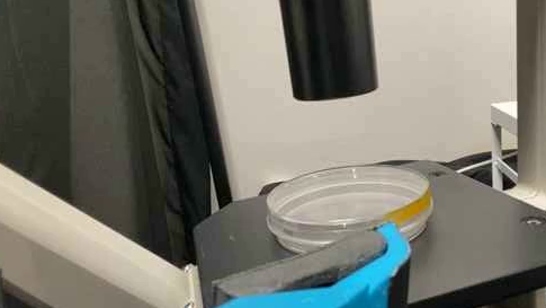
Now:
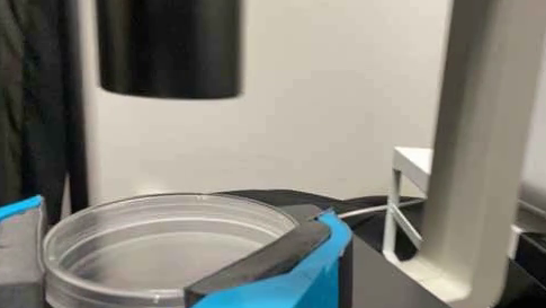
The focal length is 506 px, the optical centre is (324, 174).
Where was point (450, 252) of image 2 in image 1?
[542, 175]
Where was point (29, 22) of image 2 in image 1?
[164, 54]
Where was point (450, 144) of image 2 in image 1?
[531, 94]
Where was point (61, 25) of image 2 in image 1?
[189, 52]
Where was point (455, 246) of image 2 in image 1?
[545, 170]
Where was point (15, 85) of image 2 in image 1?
[161, 109]
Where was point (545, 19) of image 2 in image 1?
out of view
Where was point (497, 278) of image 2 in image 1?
out of view
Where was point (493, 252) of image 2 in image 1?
out of view
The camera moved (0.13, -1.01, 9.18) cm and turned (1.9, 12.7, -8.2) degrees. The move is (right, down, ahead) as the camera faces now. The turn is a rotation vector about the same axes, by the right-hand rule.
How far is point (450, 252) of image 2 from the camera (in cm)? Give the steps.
Match in image 1: (542, 175)
Lens distortion: small
Without the rotation = (542, 175) rotated by (-1.9, -12.7, 8.2) degrees = (416, 213)
Disparity in y = 213 - 252 = -39 px
Pixels from centre = 213 - 174 = 39 px
Depth = (focal length * move down - pixels from centre * move ahead) / disparity = (506 * (-1.01) - 39 * 9.18) / (-39) = (-511.06 - 358.02) / (-39) = -869.08 / (-39) = 22.3 cm
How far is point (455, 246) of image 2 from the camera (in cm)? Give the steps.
Match in image 1: (545, 170)
Lens distortion: small
Without the rotation = (545, 170) rotated by (-1.9, -12.7, 8.2) degrees = (419, 208)
Disparity in y = 208 - 246 = -38 px
Pixels from centre = 208 - 174 = 34 px
Depth = (focal length * move down - pixels from centre * move ahead) / disparity = (506 * (-1.01) - 34 * 9.18) / (-38) = (-511.06 - 312.12) / (-38) = -823.18 / (-38) = 21.7 cm
